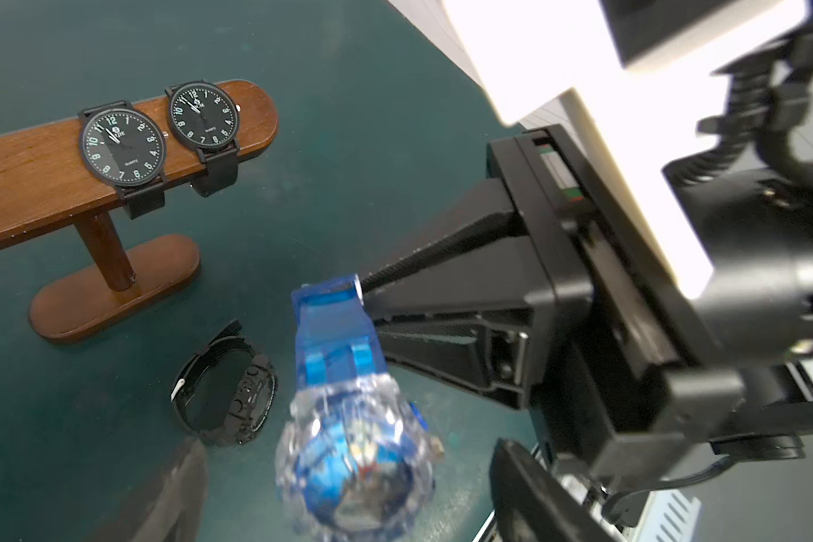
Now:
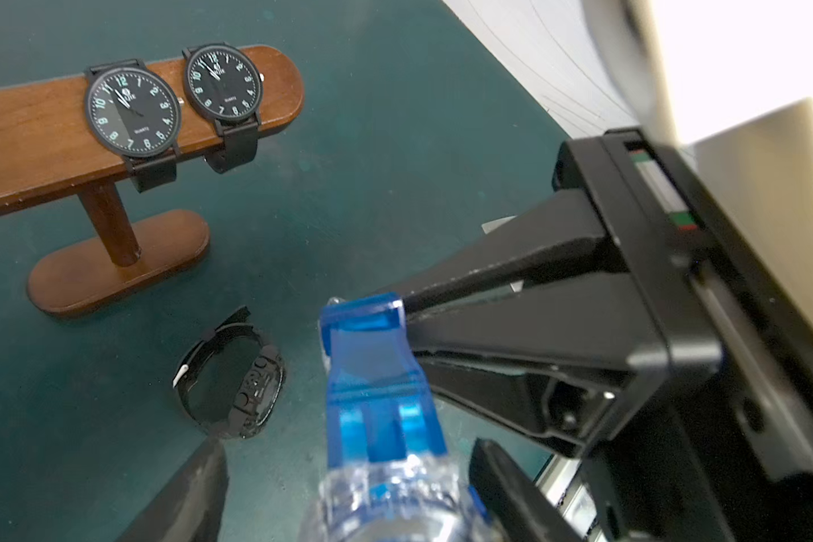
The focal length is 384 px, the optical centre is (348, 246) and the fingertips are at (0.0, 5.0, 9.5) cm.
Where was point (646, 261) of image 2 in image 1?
[542, 226]
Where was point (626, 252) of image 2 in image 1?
[527, 220]
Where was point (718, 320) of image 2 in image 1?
[599, 267]
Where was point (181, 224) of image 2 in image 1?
[172, 248]
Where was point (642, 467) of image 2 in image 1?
[564, 401]
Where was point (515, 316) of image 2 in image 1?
[445, 279]
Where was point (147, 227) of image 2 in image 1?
[141, 253]
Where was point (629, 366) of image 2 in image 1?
[527, 304]
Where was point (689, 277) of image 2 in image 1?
[578, 237]
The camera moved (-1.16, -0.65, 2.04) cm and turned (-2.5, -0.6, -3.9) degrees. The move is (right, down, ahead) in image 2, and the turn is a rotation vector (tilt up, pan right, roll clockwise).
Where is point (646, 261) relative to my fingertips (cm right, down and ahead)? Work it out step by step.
Match in image 1: (542, 226)
Lens distortion: small
Corrected for the turn = (542, 226) rotated by (2.5, 0.6, 3.9) degrees = (549, 223)
Shift in x = 549 − 646 = -97 px
Pixels from centre = 549 − 348 = 201 px
Depth = (focal length × move right − pixels from centre × move ahead) / shift = (384 × (-1.16) − 201 × 2.04) / (-97) = (-445.44 − 410.04) / (-97) = -855.48 / (-97) = 8.8 cm
Right of the camera = (x − centre x) × depth / focal length = (646 − 348) × 8.8 / 384 = 6.8 cm
Down from the camera = (y − centre y) × depth / focal length = (261 − 246) × 8.8 / 384 = 0.3 cm
From the fingertips = (right, down, depth) − fingertips = (6.8, 0.3, 8.8) − (0.0, 5.0, 9.5) = (6.8, -4.7, -0.7) cm
If I closed now, would that point be between the fingertips? no
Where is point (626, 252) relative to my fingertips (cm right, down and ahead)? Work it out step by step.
Match in image 1: (527, 220)
Lens distortion: small
Corrected for the turn = (527, 220) rotated by (2.5, 0.6, 3.9) degrees = (534, 215)
Shift in x = 534 − 626 = -92 px
Pixels from centre = 534 − 348 = 186 px
Depth = (focal length × move right − pixels from centre × move ahead) / shift = (384 × (-1.16) − 186 × 2.04) / (-92) = (-445.44 − 379.44) / (-92) = -824.88 / (-92) = 9.0 cm
Right of the camera = (x − centre x) × depth / focal length = (626 − 348) × 9.0 / 384 = 6.5 cm
Down from the camera = (y − centre y) × depth / focal length = (252 − 246) × 9.0 / 384 = 0.1 cm
From the fingertips = (right, down, depth) − fingertips = (6.5, 0.1, 9.0) − (0.0, 5.0, 9.5) = (6.5, -4.9, -0.5) cm
If I closed now, would that point be between the fingertips? no
